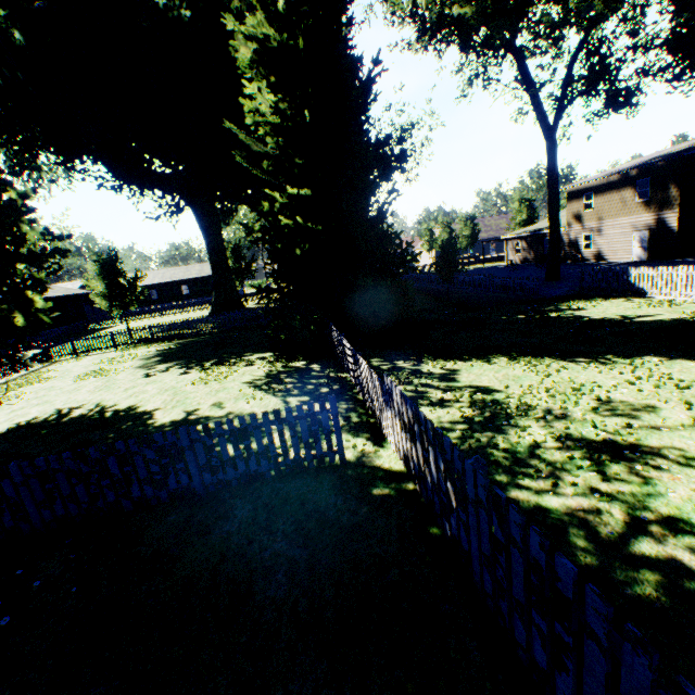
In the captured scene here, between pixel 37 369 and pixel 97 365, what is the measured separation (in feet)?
16.2

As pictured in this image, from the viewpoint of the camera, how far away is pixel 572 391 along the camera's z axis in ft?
25.3

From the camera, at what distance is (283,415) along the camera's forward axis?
8.84m

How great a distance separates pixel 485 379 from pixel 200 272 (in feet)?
192

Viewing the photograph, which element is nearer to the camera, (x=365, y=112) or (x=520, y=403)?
(x=520, y=403)

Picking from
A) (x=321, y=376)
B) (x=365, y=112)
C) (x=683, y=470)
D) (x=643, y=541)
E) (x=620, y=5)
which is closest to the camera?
(x=643, y=541)

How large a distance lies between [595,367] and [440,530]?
685cm

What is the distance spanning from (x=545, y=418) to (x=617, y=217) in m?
31.4

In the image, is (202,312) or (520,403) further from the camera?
(202,312)

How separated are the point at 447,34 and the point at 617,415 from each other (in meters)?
27.6

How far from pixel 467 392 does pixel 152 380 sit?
40.4 ft

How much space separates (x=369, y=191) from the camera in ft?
42.5

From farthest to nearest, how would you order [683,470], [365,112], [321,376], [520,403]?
1. [365,112]
2. [321,376]
3. [520,403]
4. [683,470]

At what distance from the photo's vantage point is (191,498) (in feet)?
19.7

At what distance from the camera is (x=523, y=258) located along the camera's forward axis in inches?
1617

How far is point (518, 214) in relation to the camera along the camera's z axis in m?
49.6

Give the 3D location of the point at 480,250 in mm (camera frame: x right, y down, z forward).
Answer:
(27108, -19805, 70812)

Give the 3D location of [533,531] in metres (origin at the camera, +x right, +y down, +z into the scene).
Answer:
(1.28, 1.27, 2.39)

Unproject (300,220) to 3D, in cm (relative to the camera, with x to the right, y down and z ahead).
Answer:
(-165, -441, 1212)

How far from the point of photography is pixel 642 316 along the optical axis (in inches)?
494

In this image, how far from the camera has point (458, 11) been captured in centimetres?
1981

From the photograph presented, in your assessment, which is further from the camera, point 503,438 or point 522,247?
point 522,247

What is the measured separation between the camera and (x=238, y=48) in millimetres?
12789
